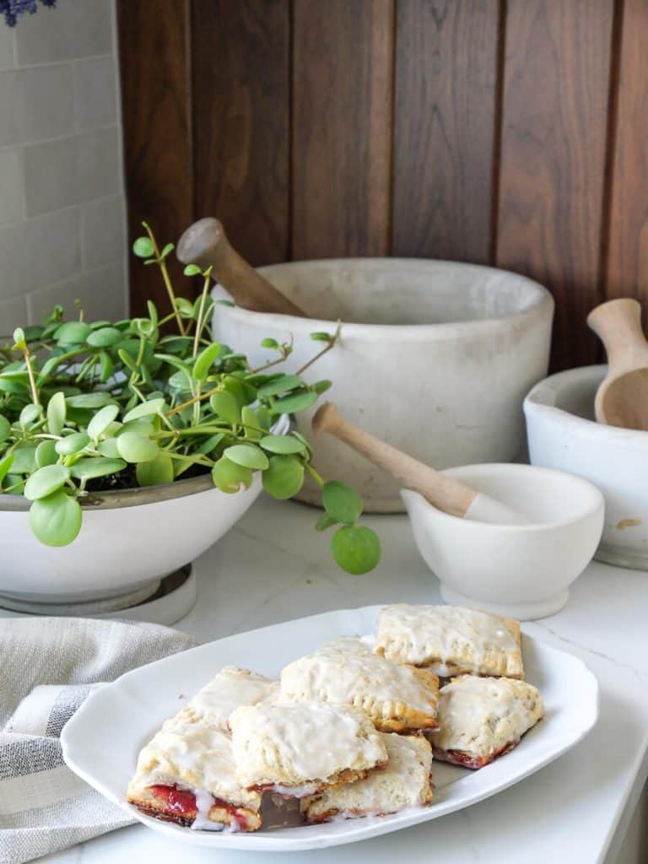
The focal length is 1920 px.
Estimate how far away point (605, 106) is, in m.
1.608
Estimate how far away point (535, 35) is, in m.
1.624
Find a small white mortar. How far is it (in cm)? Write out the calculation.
Pixel: (511, 549)
Endpoints: (422, 554), (602, 524)
Size in the image = √((602 - 422)² + (554 - 524)²) = 182 px
Real size ≈ 13.0 cm
Distance from the camera = focal length · real size / size in the image = 1920 · 13.0 / 182 = 137.1 cm
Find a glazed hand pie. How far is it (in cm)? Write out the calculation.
Pixel: (364, 685)
Endpoints: (287, 666), (435, 704)
Size in the image = √((435 - 287)² + (704 - 666)²) = 153 px
Real size ≈ 9.3 cm
Distance from the camera = focal length · real size / size in the image = 1920 · 9.3 / 153 = 116.7 cm
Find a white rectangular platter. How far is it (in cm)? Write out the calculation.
Pixel: (273, 649)
Endpoints: (62, 735), (592, 722)
Size in the image = √((592 - 62)² + (735 - 722)²) = 530 px
Real size ≈ 33.0 cm
Distance from the camera = focal length · real size / size in the image = 1920 · 33.0 / 530 = 119.5 cm
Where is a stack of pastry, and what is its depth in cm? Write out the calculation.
Pixel: (342, 726)
Endpoints: (128, 791), (522, 667)
Size in the image = √((522 - 128)² + (791 - 667)²) = 413 px
Real size ≈ 24.7 cm
Distance from the camera = focal length · real size / size in the image = 1920 · 24.7 / 413 = 114.8 cm
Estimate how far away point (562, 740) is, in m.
1.177
